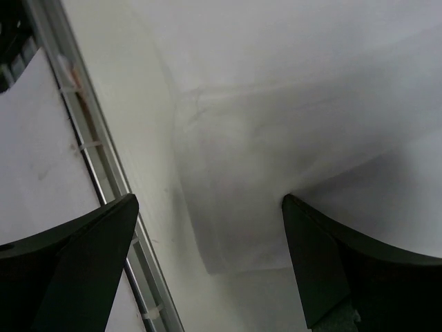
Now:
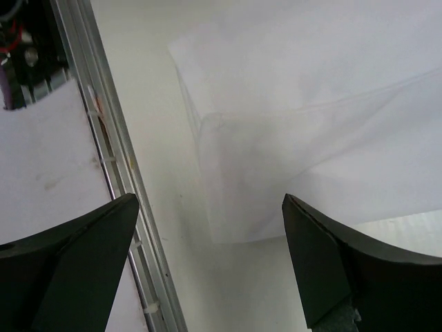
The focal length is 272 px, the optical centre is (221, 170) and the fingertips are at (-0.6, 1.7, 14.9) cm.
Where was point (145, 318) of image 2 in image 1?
[144, 324]
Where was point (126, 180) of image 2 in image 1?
[114, 167]
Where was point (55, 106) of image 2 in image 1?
[31, 85]
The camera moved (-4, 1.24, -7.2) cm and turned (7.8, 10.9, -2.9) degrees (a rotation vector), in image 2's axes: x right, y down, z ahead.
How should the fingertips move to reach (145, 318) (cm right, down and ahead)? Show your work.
Match in image 1: (144, 324)
Lens distortion: small
Without the rotation = (144, 324) rotated by (-7.8, -10.9, 2.9) degrees = (62, 387)
Parallax in x = 62 - 145 = -83 px
Pixels from centre = 62 - 221 = -159 px
Depth = (focal length * move right - pixels from centre * move ahead) / parallax = (272 * (-4) - (-159) * (-7.2)) / (-83) = (-1088 - 1144.8) / (-83) = -2232.8 / (-83) = 26.9 cm
Right of the camera ≈ -7.6 cm
Down from the camera ≈ 14.9 cm
Offset = (right, down, depth) - fingertips = (-7.6, 14.9, 26.9) - (-0.6, 1.7, 14.9) = (-7.0, 13.2, 12.0) cm
Between the fingers? no
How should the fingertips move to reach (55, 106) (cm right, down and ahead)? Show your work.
Match in image 1: (31, 85)
Lens distortion: small
Without the rotation = (31, 85) rotated by (-7.8, -10.9, 2.9) degrees = (-44, 102)
Parallax in x = -44 - 55 = -99 px
Pixels from centre = -44 - 221 = -265 px
Depth = (focal length * move right - pixels from centre * move ahead) / parallax = (272 * (-4) - (-265) * (-7.2)) / (-99) = (-1088 - 1908) / (-99) = -2996 / (-99) = 30.3 cm
Right of the camera ≈ -18.7 cm
Down from the camera ≈ -7.2 cm
Offset = (right, down, depth) - fingertips = (-18.7, -7.2, 30.3) - (-0.6, 1.7, 14.9) = (-18.1, -8.9, 15.4) cm
Between the fingers? no
